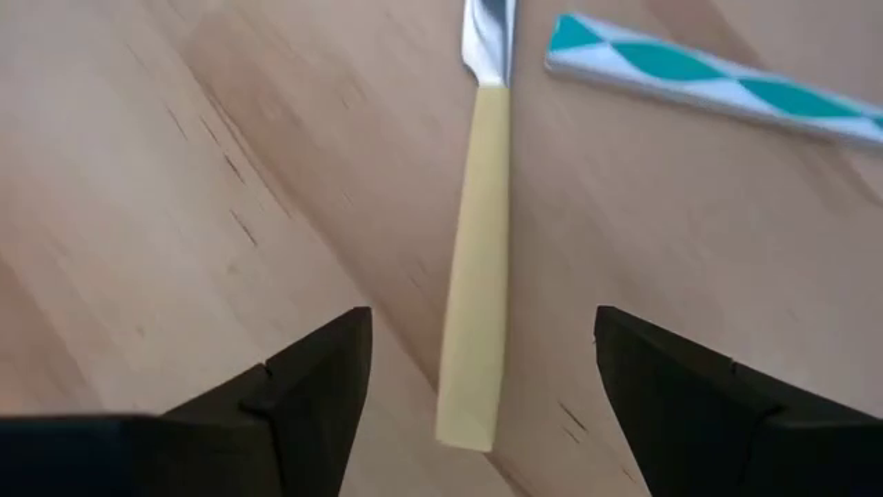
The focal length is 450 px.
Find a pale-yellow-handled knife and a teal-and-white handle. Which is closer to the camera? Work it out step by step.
Pale-yellow-handled knife: at (475, 276), depth ≈ 14.4 cm
Teal-and-white handle: at (718, 83), depth ≈ 12.3 cm
Compare the depths: 12.3 < 14.4
Answer: teal-and-white handle
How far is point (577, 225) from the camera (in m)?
0.139
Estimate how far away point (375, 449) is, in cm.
15.5
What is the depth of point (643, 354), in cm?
8.2
